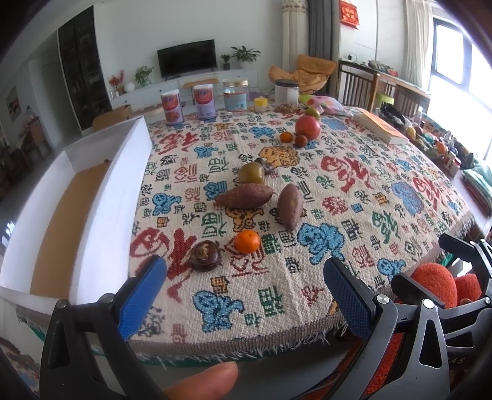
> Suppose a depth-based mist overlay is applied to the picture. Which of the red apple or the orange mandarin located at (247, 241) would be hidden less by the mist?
The orange mandarin.
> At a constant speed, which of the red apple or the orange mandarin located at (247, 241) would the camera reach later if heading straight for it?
The red apple.
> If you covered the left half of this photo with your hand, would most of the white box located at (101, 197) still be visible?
No.
